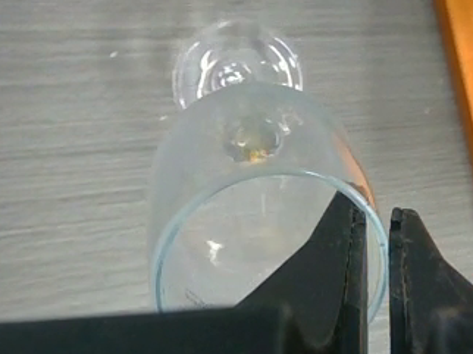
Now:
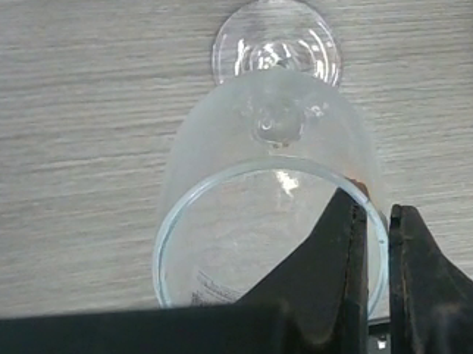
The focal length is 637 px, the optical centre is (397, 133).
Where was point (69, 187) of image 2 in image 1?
[10, 256]
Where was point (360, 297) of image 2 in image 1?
on the gripper
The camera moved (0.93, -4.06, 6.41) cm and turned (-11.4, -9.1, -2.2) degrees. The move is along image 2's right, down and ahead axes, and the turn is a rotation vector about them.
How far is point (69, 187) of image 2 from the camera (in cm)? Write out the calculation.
Match in image 1: (10, 256)
Lens distortion: too large to triangulate
Depth by eye ≈ 32.5 cm
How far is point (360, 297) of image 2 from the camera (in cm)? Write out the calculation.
Match in image 1: it moves with the camera, so can't triangulate
Depth by eye ≈ 8.8 cm
